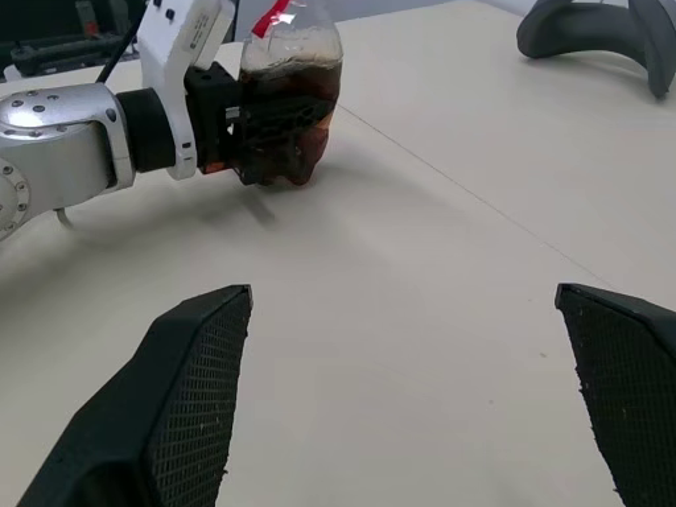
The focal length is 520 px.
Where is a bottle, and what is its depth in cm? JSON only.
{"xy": [293, 53], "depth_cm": 30.4}
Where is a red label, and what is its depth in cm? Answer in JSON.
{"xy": [272, 15], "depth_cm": 30.2}
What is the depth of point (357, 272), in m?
0.307
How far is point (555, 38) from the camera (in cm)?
56.2
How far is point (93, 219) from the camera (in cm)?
34.1
